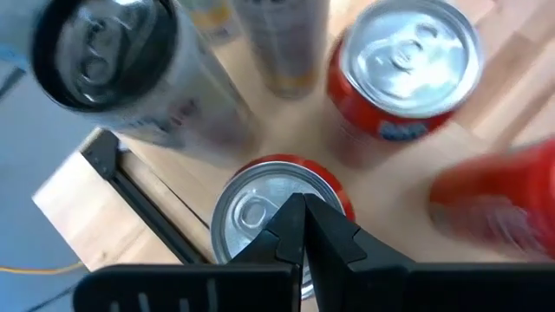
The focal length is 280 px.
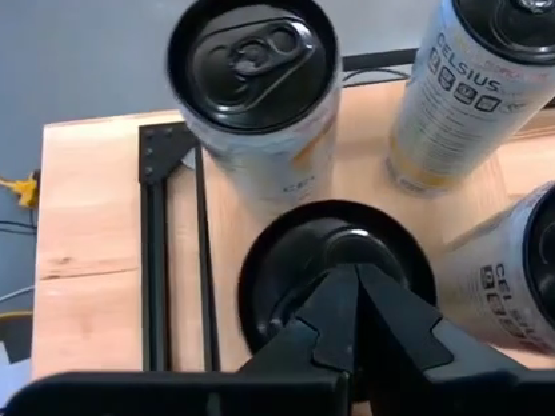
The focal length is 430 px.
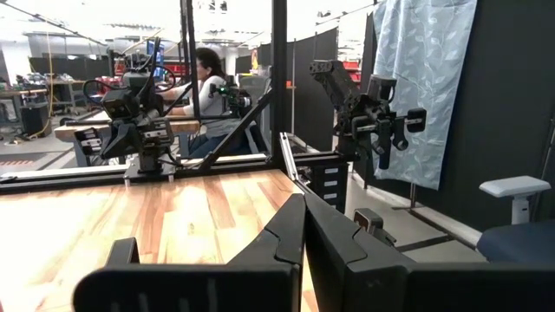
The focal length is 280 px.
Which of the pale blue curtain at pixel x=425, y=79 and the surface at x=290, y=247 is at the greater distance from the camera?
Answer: pale blue curtain at pixel x=425, y=79
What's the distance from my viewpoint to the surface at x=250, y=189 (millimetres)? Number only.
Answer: 707
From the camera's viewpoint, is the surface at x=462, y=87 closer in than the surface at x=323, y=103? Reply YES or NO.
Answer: YES
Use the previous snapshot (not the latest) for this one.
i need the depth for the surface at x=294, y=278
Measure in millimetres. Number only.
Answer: 119
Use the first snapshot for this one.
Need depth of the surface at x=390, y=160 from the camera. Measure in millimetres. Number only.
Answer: 226
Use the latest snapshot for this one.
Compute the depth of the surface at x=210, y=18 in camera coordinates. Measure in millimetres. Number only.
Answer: 4574
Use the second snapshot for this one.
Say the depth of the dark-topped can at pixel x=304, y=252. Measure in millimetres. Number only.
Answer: 121
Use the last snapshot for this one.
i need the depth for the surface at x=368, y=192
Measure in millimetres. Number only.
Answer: 2934
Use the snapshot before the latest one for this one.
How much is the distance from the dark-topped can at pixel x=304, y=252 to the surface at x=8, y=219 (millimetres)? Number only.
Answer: 1558
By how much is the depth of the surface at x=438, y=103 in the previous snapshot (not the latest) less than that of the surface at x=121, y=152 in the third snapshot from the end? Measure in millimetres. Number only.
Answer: 234
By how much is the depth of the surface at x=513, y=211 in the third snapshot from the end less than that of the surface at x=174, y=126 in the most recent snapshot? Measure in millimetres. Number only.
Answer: 1559
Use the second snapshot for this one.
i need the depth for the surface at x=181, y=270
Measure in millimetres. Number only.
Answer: 430
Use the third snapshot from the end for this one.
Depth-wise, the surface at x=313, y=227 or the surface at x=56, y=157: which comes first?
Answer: surface at x=313, y=227
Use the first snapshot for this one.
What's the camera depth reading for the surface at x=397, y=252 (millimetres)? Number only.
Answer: 63
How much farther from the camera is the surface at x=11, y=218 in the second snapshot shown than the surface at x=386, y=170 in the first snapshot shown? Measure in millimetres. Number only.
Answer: 1204
